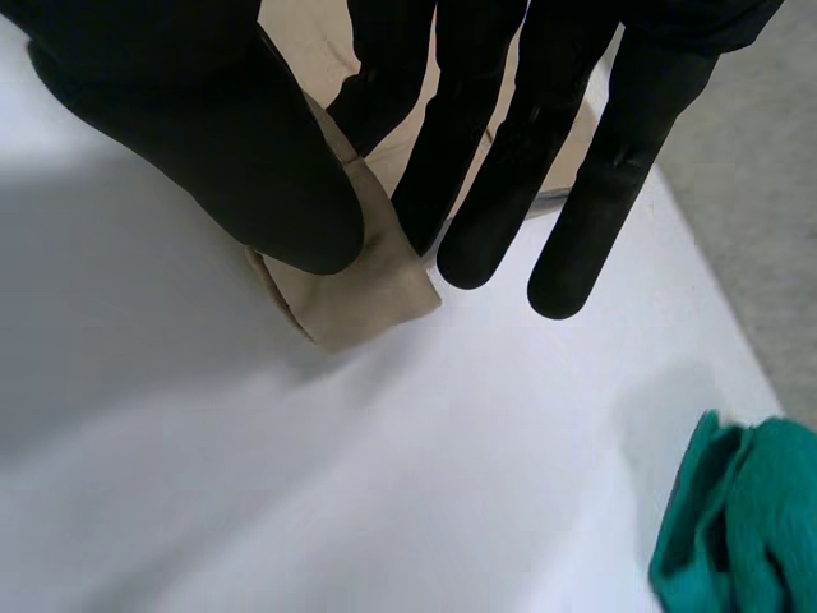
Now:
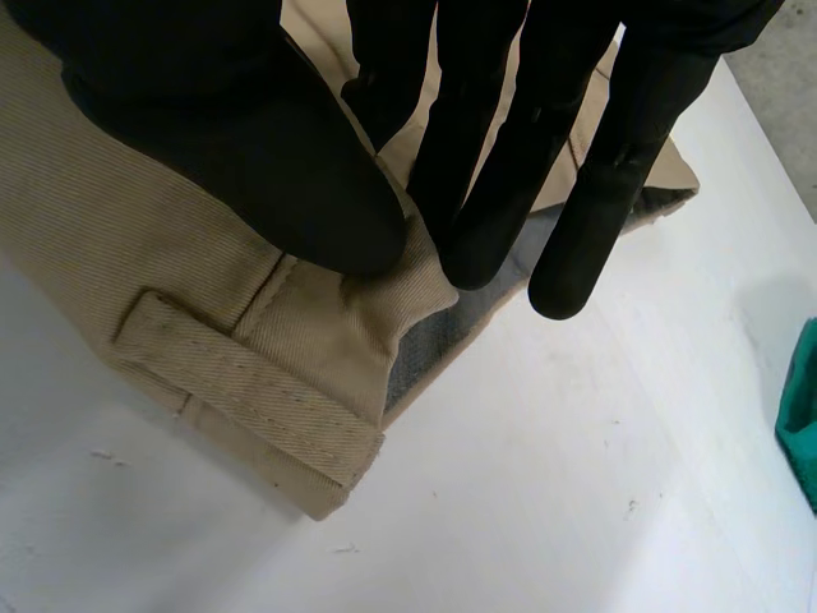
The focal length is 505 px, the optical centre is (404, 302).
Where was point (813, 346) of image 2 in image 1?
[705, 451]
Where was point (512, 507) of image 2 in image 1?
out of view
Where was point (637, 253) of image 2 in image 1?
[482, 377]
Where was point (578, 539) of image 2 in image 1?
out of view
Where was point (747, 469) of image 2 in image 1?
out of view
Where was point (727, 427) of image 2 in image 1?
[582, 589]
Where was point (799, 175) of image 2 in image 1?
[707, 246]
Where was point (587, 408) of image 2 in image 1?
out of view
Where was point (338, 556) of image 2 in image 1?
out of view
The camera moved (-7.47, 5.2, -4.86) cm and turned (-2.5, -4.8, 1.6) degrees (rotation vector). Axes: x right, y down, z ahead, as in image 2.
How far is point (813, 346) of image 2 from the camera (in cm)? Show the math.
Match in image 1: (705, 451)
Lens distortion: small
Corrected for the turn = (705, 451) rotated by (2.5, 4.8, -1.6) degrees = (765, 426)
Disparity in y = 426 - 346 = 80 px
Pixels from centre = 426 - 302 = 124 px
Depth = (focal length * move down - pixels from centre * move ahead) / disparity = (505 * 5.2 - 124 * (-4.86)) / 80 = (2626 - (-602.64)) / 80 = 3228.64 / 80 = 40.4 cm
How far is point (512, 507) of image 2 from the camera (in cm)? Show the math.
Match in image 1: out of view, so can't triangulate
Depth ≈ 16.9 cm
